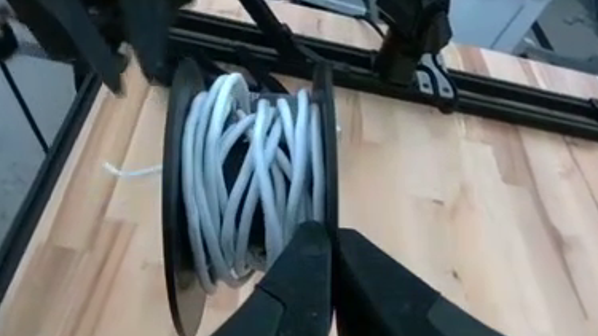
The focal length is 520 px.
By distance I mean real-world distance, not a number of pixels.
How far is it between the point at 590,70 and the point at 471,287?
2157mm

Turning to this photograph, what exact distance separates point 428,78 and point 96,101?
42.7cm

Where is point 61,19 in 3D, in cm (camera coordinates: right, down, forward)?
(-10.7, -6.7, 22.7)

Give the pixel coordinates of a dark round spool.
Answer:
(246, 195)

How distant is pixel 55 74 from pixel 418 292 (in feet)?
5.85

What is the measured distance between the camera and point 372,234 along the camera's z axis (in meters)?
0.54

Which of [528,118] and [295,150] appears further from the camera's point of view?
[528,118]

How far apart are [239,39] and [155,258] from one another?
34.2 cm

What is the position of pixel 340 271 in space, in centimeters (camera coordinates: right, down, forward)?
(0.7, 1.8, 8.9)

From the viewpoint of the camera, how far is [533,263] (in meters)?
0.56

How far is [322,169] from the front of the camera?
0.11m

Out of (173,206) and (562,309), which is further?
(562,309)

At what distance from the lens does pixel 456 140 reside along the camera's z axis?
2.210 feet

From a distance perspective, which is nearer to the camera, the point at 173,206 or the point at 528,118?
the point at 173,206

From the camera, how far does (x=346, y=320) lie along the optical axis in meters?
0.09

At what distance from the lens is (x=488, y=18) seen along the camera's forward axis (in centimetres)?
174.8

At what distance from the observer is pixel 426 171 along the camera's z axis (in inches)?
24.45

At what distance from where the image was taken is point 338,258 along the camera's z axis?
90 mm
